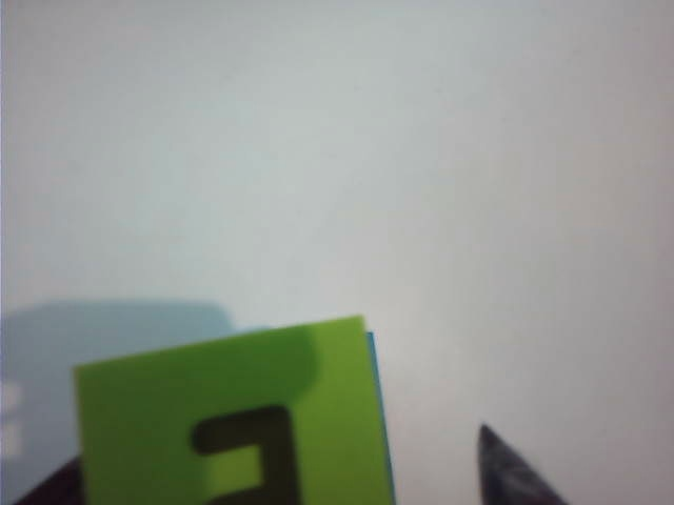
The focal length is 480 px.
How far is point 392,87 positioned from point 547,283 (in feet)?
0.365

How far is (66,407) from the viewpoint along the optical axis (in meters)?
0.168

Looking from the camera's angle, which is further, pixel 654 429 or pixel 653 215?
pixel 653 215

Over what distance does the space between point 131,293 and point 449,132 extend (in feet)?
0.494

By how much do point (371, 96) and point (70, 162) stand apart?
127mm

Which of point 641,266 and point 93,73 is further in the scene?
point 641,266

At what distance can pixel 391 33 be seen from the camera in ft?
0.735

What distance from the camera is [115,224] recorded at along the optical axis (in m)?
0.185

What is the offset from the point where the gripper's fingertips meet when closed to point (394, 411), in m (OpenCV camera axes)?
(0.028, 0.024, 0.092)

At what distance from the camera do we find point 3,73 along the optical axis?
0.623 ft

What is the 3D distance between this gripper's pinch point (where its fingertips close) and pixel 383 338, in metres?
0.100

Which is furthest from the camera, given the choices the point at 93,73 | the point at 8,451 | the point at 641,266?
the point at 641,266

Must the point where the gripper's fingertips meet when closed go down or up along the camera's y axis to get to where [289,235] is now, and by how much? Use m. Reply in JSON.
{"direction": "up", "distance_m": 0.046}

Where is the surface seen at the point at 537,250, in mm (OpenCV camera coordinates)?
(85, -1, 213)

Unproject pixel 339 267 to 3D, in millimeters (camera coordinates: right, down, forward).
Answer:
(-3, 6, 196)

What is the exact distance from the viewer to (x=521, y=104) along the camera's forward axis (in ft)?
0.748

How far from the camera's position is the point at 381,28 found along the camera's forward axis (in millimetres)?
224

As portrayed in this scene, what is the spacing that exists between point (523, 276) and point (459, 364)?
0.049m

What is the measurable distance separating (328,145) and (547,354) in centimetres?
12.9

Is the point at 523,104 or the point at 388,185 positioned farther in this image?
the point at 523,104

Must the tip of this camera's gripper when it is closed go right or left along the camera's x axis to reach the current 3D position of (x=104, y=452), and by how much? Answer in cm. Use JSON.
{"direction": "left", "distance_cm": 2.4}

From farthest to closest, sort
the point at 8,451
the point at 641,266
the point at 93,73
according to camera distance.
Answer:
the point at 641,266 → the point at 93,73 → the point at 8,451

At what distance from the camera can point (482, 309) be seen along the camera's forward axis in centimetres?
20.2

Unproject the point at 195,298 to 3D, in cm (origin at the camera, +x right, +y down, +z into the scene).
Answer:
(-5.8, 1.7, 18.4)

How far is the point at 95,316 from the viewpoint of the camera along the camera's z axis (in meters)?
0.176

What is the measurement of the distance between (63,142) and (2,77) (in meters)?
0.037

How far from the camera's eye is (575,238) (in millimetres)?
217
